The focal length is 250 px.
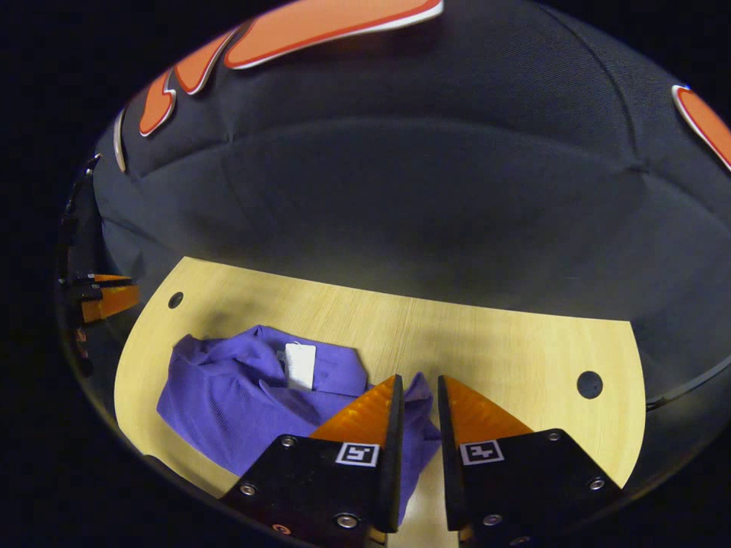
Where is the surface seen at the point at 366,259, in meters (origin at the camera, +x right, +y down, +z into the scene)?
(0.001, -0.020, 0.296)

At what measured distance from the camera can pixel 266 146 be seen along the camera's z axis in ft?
0.526

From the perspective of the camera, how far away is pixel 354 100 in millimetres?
112

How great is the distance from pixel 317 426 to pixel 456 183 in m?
0.321

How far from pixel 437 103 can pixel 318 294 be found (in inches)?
14.44

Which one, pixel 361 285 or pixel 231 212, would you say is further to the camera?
pixel 361 285

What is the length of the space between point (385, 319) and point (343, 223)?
0.192 metres

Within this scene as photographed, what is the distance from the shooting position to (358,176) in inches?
6.81

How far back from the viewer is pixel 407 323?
352 millimetres

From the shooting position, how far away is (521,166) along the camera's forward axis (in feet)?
0.391

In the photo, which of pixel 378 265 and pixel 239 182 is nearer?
pixel 239 182

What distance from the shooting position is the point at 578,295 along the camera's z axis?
0.750ft

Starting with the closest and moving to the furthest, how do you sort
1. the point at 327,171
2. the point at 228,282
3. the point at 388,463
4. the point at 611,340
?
the point at 388,463 < the point at 327,171 < the point at 611,340 < the point at 228,282

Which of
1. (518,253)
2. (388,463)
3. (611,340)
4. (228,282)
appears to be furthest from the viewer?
(228,282)

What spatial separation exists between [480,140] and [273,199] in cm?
19.4

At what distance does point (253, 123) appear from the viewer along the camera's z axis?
5.46 inches

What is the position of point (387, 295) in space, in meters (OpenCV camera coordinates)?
(0.035, 0.040, 0.394)

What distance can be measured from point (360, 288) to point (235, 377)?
26.3cm

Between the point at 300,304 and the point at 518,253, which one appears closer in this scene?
the point at 518,253

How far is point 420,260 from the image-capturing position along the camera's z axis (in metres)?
0.265

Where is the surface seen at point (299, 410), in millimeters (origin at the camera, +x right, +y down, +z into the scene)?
(-93, 192, 257)

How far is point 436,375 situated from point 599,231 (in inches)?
10.62

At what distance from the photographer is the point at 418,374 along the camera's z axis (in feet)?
0.949
